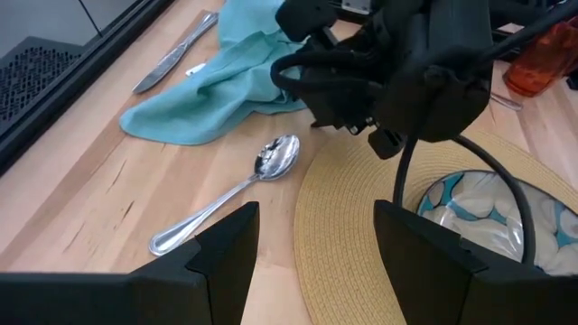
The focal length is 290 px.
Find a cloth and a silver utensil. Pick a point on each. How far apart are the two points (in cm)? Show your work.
Cloth: pixel (200, 109), depth ≈ 34.8 cm
Silver utensil: pixel (275, 161), depth ≈ 31.1 cm
Difference across the image ≈ 11.1 cm
Depth difference = 34.8 − 31.1 = 3.7 cm
Total distance = √(difference across the image² + depth difference²) = √(11.1² + 3.7²) = 11.7 cm
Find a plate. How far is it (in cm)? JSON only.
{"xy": [468, 202], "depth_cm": 31.9}
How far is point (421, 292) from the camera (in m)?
0.076
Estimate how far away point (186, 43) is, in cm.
43.0
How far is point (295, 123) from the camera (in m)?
0.373
